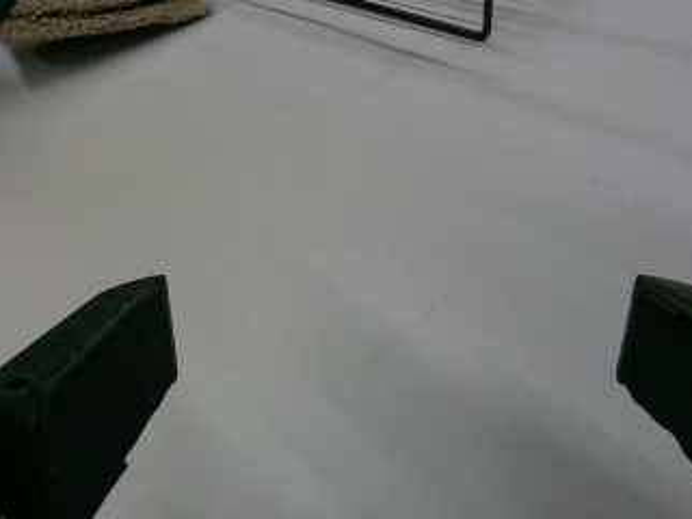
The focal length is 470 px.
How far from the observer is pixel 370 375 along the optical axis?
14.1 centimetres

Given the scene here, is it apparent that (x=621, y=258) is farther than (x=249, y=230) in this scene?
No

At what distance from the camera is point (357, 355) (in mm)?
146

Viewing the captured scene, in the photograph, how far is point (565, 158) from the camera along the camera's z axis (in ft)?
0.590

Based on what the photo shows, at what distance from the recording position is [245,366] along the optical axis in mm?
151

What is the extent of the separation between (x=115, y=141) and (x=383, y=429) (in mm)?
203

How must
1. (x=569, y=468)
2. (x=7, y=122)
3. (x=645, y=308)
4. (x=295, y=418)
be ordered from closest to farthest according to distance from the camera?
(x=645, y=308) < (x=569, y=468) < (x=295, y=418) < (x=7, y=122)

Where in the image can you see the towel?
(100, 20)

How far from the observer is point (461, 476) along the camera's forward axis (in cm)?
12.0

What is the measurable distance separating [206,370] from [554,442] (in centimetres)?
10.5

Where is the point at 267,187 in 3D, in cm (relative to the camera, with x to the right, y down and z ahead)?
(-3.4, -3.1, 20.1)

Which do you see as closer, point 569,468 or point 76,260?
point 569,468

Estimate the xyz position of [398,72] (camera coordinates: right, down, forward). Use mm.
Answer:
(27, -94, 235)

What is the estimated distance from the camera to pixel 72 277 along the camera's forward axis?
0.189 metres

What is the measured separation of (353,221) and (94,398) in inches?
4.88

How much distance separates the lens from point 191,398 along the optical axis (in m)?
0.147

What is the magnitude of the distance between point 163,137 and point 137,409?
191mm

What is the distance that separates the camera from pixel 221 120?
0.238 m
